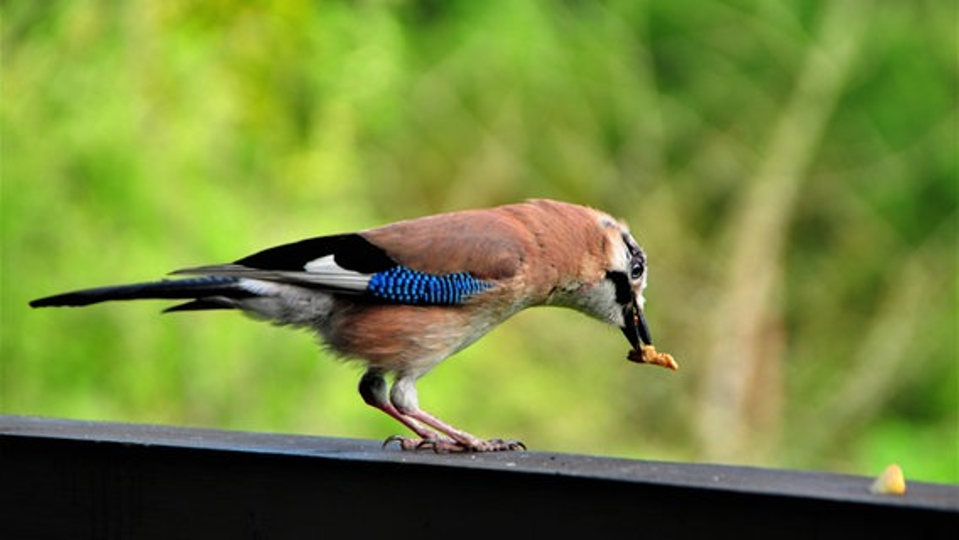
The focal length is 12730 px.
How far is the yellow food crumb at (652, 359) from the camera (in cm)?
664.0
